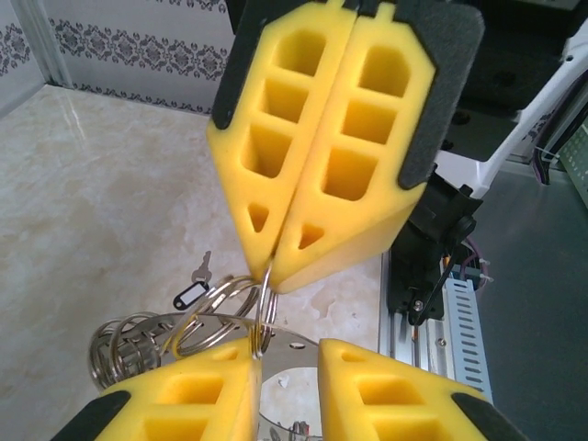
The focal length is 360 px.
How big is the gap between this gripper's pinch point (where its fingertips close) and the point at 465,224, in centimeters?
36.8

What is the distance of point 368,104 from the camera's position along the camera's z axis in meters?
0.077

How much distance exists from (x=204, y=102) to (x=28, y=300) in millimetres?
518

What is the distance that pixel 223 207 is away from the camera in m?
0.559

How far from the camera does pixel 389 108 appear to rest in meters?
0.076

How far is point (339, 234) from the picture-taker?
0.077 m

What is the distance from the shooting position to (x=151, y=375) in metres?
0.071

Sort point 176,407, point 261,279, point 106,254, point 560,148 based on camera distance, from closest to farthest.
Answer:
point 176,407
point 261,279
point 106,254
point 560,148

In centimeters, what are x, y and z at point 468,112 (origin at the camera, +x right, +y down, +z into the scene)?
(5.8, -3.6, 11.5)

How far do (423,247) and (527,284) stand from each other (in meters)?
0.182

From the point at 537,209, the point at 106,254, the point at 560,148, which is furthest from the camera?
the point at 560,148

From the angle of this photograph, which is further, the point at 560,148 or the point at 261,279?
the point at 560,148

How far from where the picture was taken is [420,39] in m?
0.076

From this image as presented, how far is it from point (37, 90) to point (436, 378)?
0.920 m

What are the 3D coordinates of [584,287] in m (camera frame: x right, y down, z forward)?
(0.425, 0.091, 0.512)

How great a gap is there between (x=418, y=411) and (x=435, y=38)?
0.237ft

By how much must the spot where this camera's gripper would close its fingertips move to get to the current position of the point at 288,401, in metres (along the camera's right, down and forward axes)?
(0.000, 0.154, 0.287)

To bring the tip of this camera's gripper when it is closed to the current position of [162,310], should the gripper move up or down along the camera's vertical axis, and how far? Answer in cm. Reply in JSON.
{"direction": "down", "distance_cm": 7.1}

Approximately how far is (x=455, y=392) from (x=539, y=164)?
0.765m

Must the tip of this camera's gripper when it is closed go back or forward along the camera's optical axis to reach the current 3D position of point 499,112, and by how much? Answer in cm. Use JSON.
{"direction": "forward", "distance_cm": 2.0}

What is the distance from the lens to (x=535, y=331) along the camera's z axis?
0.460 m

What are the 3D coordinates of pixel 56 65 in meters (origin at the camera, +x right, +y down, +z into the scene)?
(-0.502, -0.342, 0.775)

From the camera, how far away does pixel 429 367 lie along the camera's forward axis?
1.368ft

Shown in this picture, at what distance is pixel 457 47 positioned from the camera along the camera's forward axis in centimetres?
7.4

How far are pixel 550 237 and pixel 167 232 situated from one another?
1.949 ft

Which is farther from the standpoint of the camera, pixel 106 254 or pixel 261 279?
pixel 106 254

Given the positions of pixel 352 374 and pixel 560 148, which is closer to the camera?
pixel 352 374
